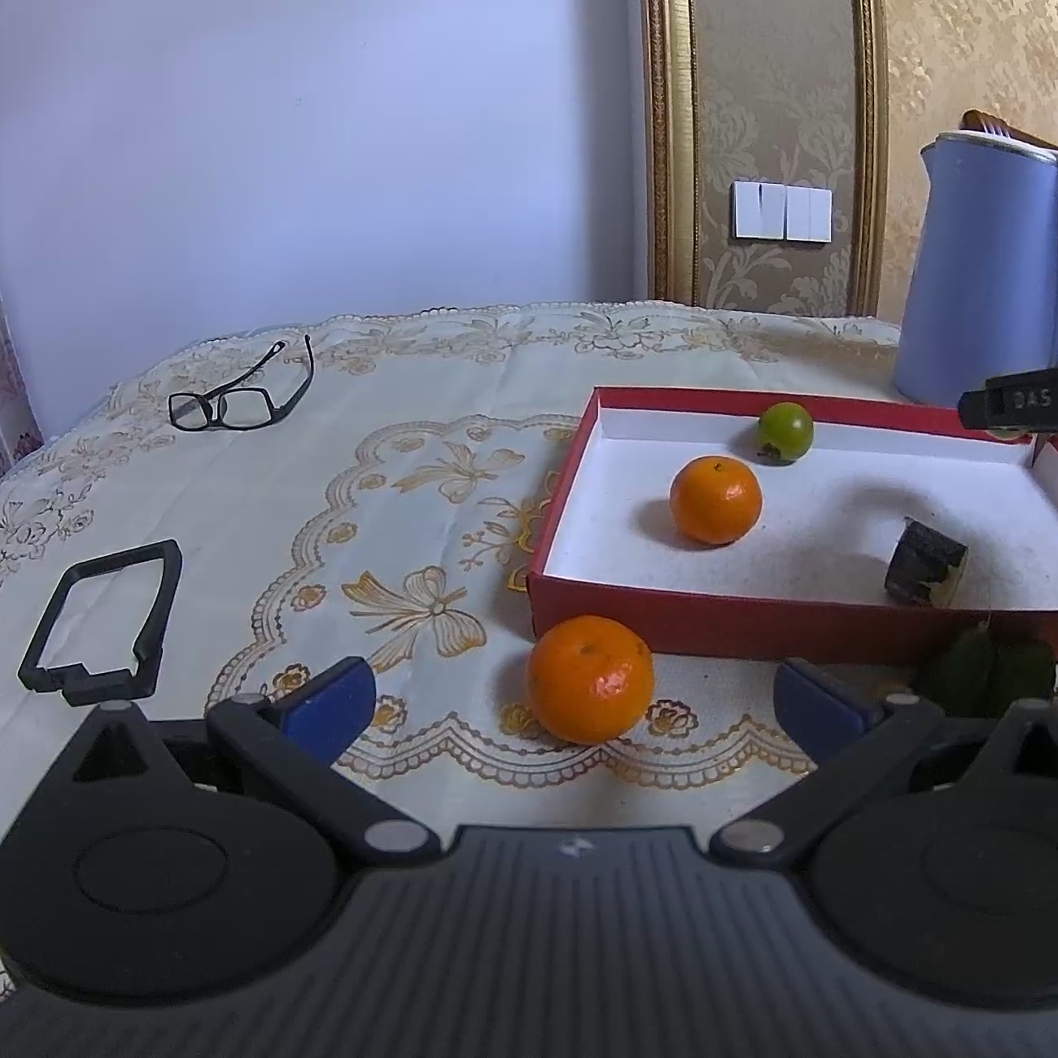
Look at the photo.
<question>Which of the orange seen at (590,681) or the blue kettle could the wrist camera touch with a longer straight move?
(1) the orange
(2) the blue kettle</question>
<answer>2</answer>
<question>A curtain is lowered over the photo from its top edge. Which of the orange seen at (590,681) or the green fruit seen at (784,431) gets covered first?
(1) the orange
(2) the green fruit</question>
<answer>2</answer>
<question>Which side of the blue kettle is the orange seen at (590,681) not on, right or left?
(1) left
(2) right</question>
<answer>2</answer>
<question>For someone looking through this camera's viewfinder, is the blue kettle on their right or left?
(1) left
(2) right</question>
<answer>2</answer>
<question>Suppose a person claims the orange seen at (590,681) is farther from the lens than the blue kettle. Is that person right or wrong?
(1) wrong
(2) right</question>
<answer>1</answer>
<question>If the photo is rotated 90 degrees clockwise, which ends up farther left: the orange seen at (590,681) or the blue kettle?
(1) the orange
(2) the blue kettle</question>
<answer>1</answer>
